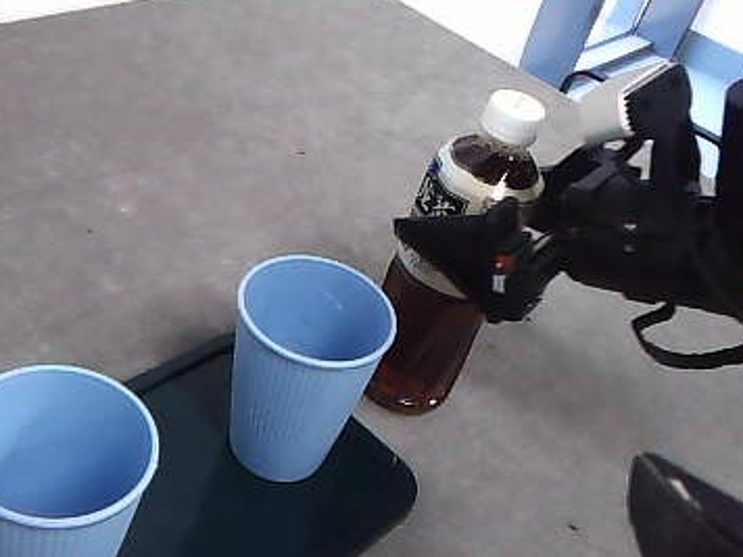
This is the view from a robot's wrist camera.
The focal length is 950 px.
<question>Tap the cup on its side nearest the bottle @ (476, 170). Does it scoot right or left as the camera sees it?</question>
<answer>left</answer>
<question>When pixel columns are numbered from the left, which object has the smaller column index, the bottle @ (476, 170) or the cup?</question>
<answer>the cup</answer>
